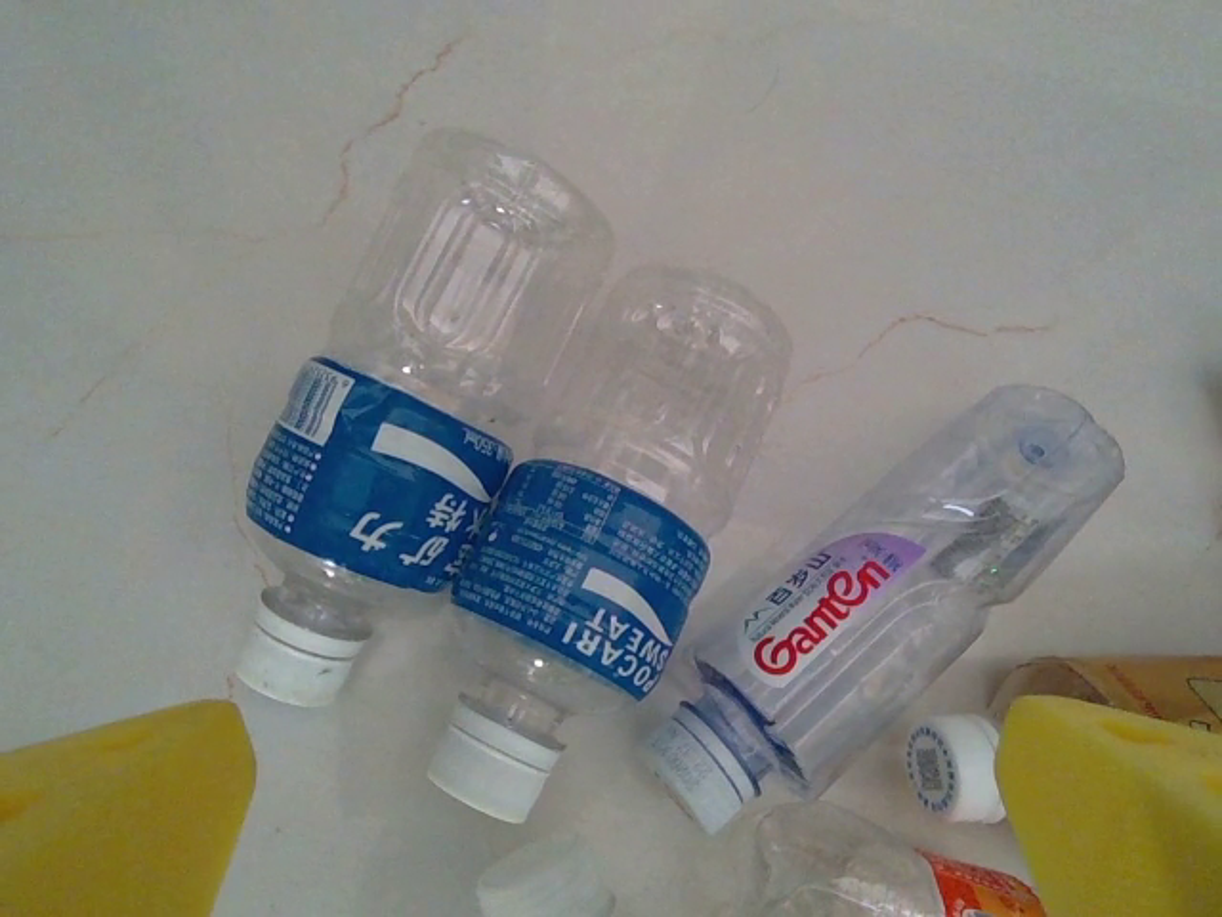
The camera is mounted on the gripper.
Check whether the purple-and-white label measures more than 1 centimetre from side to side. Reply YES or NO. YES
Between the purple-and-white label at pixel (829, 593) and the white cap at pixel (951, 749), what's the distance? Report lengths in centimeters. Roughly 5.8 centimetres
